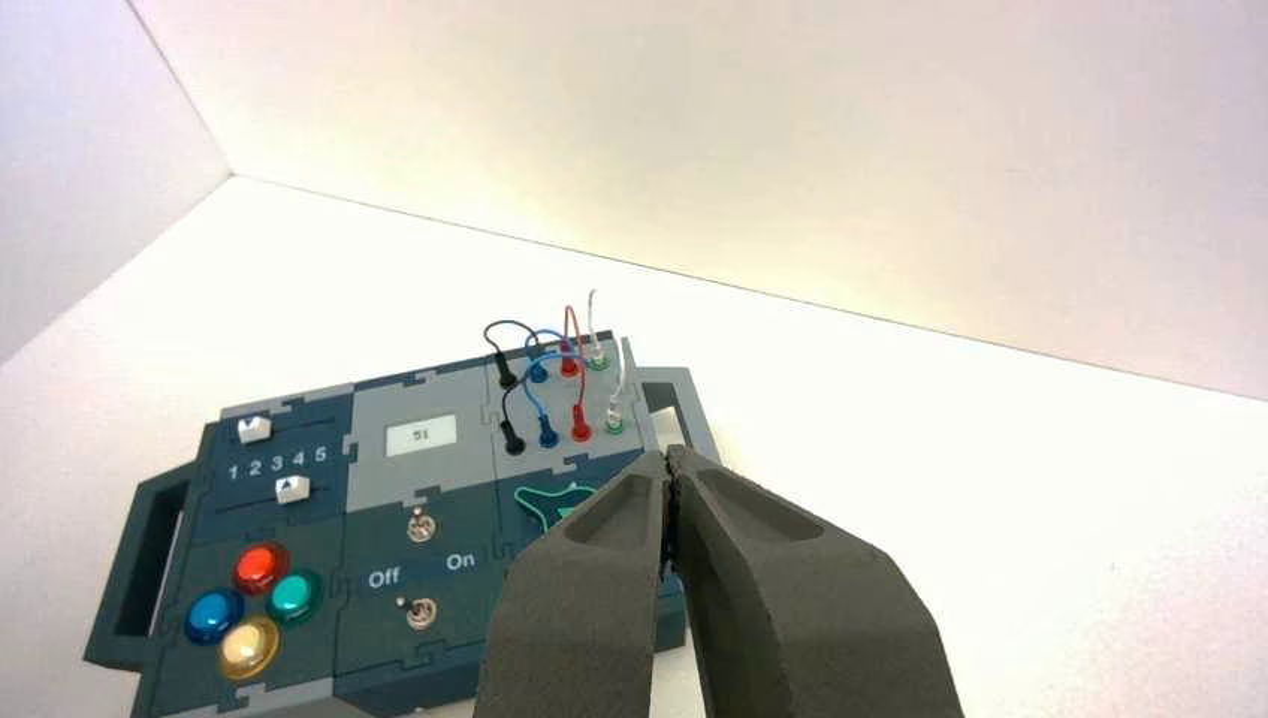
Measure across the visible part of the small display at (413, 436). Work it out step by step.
True span ~ 5.0 cm
Opposite edges: (386, 442), (457, 427)
Span in pixels = sqrt((457 - 386)**2 + (442 - 427)**2) = 73 px
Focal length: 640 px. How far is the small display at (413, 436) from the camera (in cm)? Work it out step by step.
Distance from the camera = focal length * true span / span in pixels = 640 * 5.0 / 73 = 43.8 cm
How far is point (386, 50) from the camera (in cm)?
58.0
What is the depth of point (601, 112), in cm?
54.4
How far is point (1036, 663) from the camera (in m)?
0.402
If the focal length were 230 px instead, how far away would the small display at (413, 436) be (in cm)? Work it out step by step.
Distance from the camera = focal length * true span / span in pixels = 230 * 5.0 / 73 = 15.8 cm
